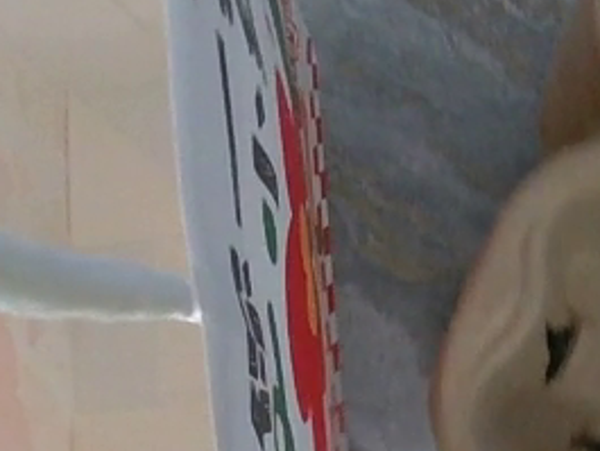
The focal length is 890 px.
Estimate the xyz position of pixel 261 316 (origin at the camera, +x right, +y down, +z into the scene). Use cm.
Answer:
(-0.5, 1.2, 11.9)

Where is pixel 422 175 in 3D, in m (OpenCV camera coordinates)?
(0.051, -0.021, 0.379)

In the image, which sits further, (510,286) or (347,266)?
(347,266)

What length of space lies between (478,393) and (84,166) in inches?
7.99

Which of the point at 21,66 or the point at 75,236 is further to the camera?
the point at 75,236

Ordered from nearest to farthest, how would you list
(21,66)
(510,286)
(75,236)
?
(510,286) < (21,66) < (75,236)

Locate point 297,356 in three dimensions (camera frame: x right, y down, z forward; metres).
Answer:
(-0.001, 0.023, 0.154)

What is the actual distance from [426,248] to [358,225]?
30 mm

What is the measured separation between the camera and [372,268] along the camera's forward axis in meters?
0.371

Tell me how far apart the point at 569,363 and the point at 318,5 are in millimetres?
210

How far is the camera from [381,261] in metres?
0.372

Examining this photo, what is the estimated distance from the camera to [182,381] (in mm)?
353

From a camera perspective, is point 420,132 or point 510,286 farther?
point 420,132

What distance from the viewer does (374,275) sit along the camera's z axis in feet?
1.216

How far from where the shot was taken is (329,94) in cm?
39.2

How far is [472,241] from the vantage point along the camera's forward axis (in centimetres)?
37.1

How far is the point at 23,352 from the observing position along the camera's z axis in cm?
31.5

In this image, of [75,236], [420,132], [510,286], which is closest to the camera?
[510,286]

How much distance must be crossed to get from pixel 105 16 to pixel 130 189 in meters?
0.080

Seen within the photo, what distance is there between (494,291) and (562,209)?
0.102 ft

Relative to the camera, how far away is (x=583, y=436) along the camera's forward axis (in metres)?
0.251

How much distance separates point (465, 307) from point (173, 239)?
0.530 feet

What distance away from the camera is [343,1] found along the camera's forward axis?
402 millimetres
